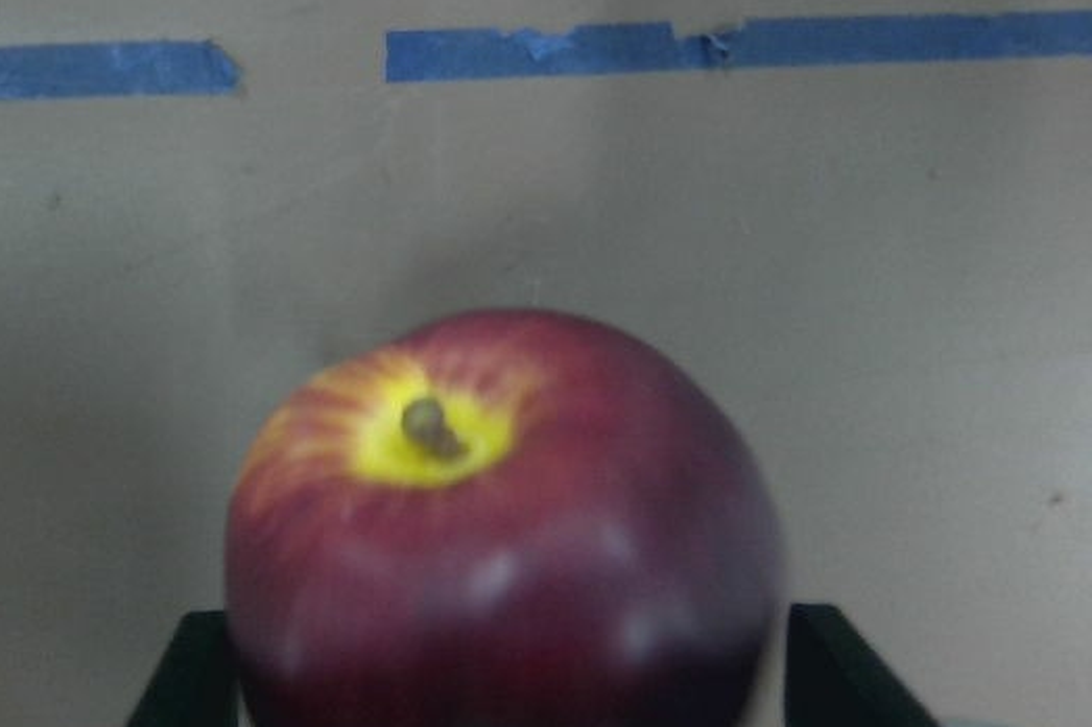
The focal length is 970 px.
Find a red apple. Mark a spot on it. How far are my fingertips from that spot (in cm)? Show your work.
Where the fingertips would meet: at (504, 635), depth ≈ 16.0 cm
Red apple: at (504, 546), depth ≈ 15.4 cm
Forward = object depth - fingertip depth = 15.4 - 16.0 = -0.6 cm
Right of the fingertips ≈ -0.1 cm
Down from the fingertips ≈ -1.6 cm
Distance = √(forward² + right² + down²) = √((-0.6)² + (-0.1)² + (-1.6)²) = 1.7 cm
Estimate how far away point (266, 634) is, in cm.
15.8
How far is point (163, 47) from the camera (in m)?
0.183
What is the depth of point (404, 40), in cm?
18.9
